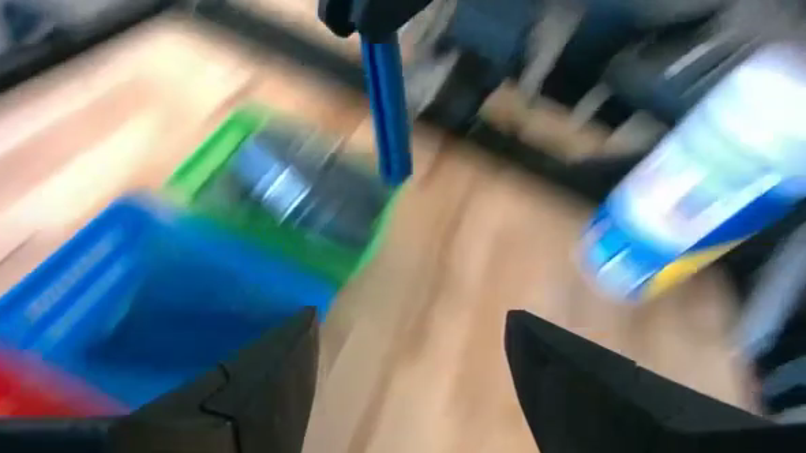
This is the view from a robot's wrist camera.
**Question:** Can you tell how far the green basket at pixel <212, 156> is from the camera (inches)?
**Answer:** 13.9

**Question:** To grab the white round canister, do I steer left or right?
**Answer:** right

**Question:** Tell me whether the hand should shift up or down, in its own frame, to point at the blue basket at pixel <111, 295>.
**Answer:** down

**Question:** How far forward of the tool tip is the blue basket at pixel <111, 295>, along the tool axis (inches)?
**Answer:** 6.8

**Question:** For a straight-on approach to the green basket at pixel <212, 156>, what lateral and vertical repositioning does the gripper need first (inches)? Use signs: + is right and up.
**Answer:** [-5.5, 0.2]

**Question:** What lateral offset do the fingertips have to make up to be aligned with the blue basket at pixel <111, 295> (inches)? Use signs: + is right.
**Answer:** -7.5

